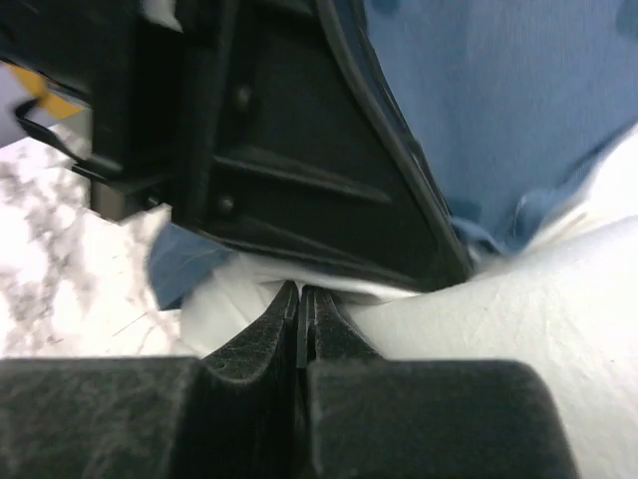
### What depth does the camera see pixel (41, 273) at?
377 millimeters

### Measured from the camera, is pixel (120, 100) farther than pixel (221, 183)? (yes/no)
No

### Tell me how far into the scene pixel (303, 149) sits, measured from the camera.
106 millimeters

### Find the distance between pixel (26, 380) and the camera.
33 millimeters

### How far away does pixel (417, 197) sit from the point where this was shot?
106 millimeters

